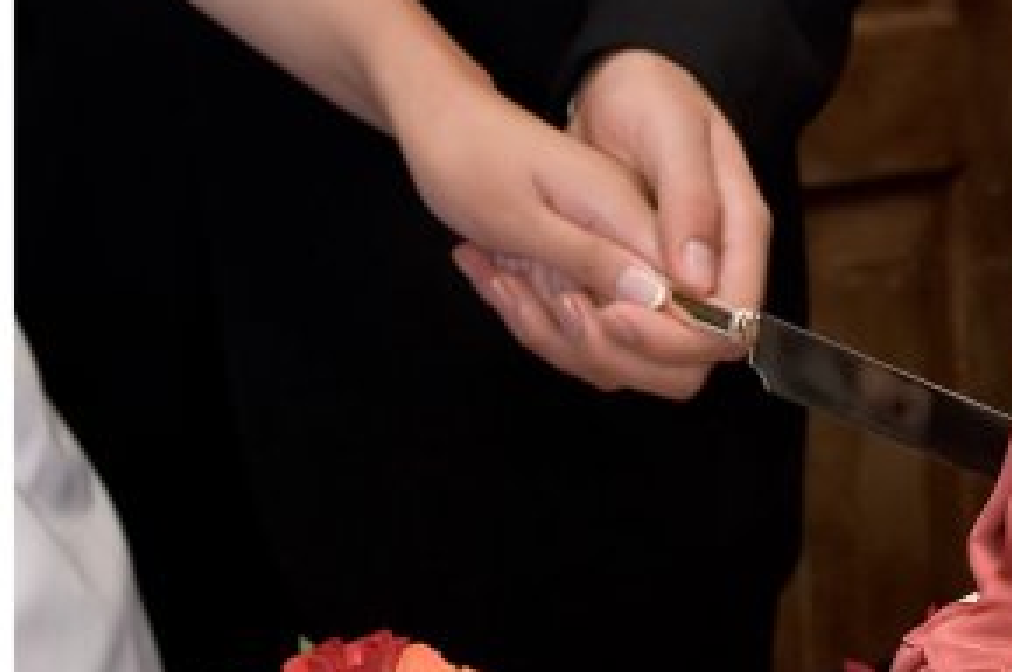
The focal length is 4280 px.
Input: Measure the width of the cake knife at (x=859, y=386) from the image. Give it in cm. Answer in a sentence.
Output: The real-world width of the cake knife at (x=859, y=386) is close to 2.8 centimetres.
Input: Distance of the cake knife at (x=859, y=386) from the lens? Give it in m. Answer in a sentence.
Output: From the lens, the cake knife at (x=859, y=386) is about 1.803 metres away.
